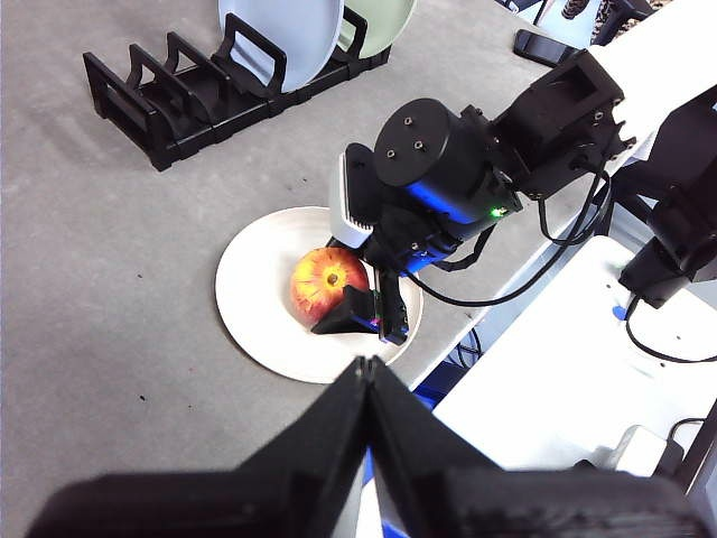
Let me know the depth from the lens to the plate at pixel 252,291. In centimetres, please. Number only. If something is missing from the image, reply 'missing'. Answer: 48.4
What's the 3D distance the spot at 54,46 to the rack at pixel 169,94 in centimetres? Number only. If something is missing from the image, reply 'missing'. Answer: 18.4
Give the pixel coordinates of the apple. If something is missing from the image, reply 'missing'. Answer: 326,281
